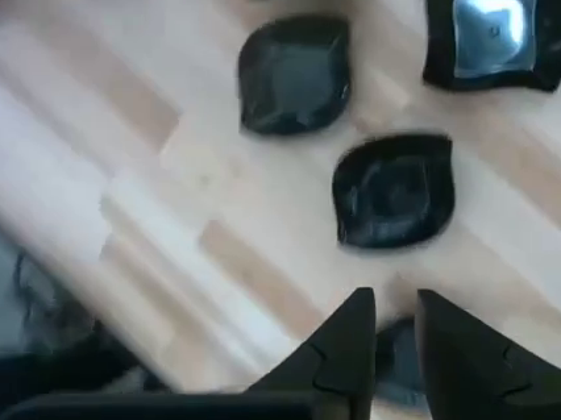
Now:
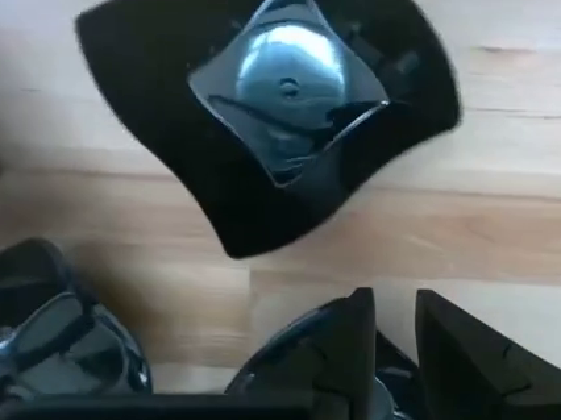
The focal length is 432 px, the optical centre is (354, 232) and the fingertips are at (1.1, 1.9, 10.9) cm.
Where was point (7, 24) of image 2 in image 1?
out of view
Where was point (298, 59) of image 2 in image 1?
[508, 22]
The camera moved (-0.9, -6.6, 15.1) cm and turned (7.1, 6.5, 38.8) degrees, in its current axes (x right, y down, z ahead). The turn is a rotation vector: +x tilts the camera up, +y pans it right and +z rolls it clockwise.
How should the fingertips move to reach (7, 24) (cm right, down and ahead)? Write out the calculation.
In image 1: out of view, so can't triangulate
Estimated depth ~ 16.2 cm
Right of the camera ~ -13.2 cm
Down from the camera ~ -7.9 cm
Offset = (right, down, depth) - fingertips = (-13.2, -7.9, 16.2) - (1.1, 1.9, 10.9) = (-14.3, -9.8, 5.3) cm
Between the fingers? no
